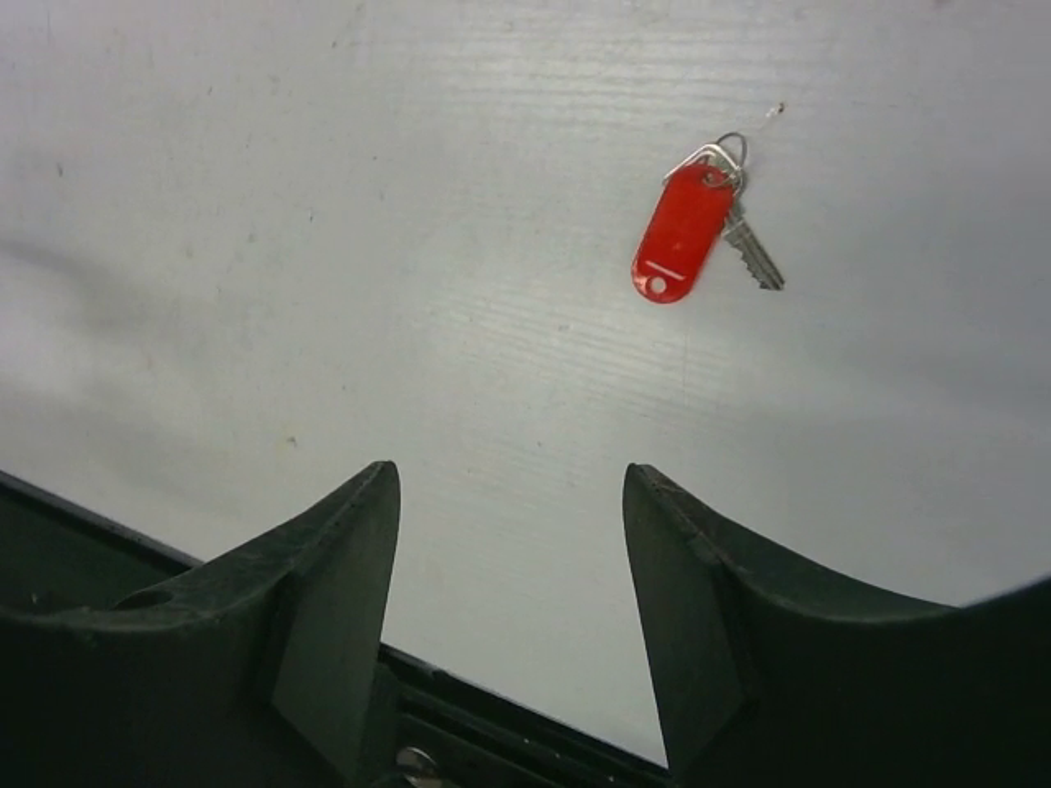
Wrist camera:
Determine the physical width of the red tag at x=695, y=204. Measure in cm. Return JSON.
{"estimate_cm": 2.2}
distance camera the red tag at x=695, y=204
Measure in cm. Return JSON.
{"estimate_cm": 21.3}
